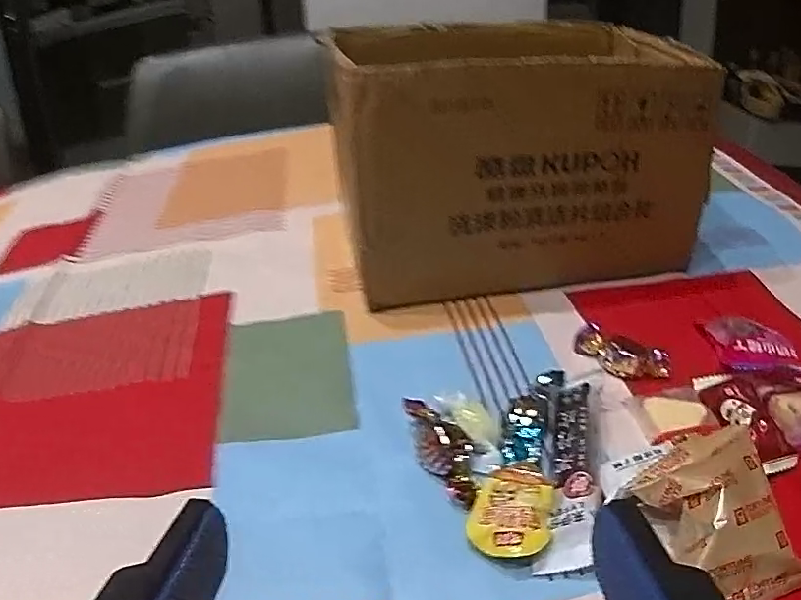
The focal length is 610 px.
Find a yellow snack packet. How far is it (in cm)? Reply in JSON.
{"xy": [511, 513], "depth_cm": 23.2}
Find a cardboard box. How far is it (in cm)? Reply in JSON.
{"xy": [505, 158], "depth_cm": 32.3}
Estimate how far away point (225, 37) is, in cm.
142.1
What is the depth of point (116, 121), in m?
3.014
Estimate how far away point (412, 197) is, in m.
0.328
